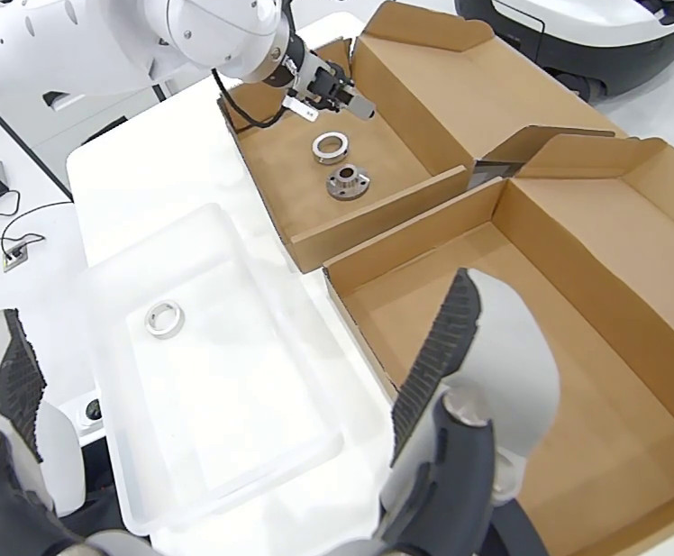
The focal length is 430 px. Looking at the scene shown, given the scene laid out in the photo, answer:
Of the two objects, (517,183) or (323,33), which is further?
(323,33)

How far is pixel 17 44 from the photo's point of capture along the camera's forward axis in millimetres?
320

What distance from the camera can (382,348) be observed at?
1.555ft

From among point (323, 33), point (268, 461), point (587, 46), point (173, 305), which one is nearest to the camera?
point (268, 461)

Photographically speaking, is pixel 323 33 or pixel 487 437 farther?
pixel 323 33

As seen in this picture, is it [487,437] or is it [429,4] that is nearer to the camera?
[487,437]

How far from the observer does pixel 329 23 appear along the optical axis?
80.9cm

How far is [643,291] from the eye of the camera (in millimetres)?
415

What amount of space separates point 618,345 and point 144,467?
1.587 feet

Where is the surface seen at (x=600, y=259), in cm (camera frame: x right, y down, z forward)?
(23.5, -1.6, 43.2)

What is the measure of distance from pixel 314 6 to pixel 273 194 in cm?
196.7

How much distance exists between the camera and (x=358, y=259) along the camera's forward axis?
18.73 inches

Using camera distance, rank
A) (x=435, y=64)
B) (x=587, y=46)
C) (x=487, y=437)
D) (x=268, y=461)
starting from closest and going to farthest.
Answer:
(x=487, y=437)
(x=268, y=461)
(x=435, y=64)
(x=587, y=46)

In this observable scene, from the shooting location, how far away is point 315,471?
0.420 meters

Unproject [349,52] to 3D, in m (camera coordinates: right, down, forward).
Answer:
(0.015, -0.347, 0.681)

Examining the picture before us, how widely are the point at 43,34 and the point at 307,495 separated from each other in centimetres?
47.3

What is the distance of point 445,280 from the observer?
0.509 metres

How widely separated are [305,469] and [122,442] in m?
0.182

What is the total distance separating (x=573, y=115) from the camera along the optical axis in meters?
0.657

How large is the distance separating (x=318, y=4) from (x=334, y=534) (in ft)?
7.763

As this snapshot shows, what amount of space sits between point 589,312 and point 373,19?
0.500 metres

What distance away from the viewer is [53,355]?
1.347 metres

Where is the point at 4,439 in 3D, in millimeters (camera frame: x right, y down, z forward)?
(-63, 31, 70)
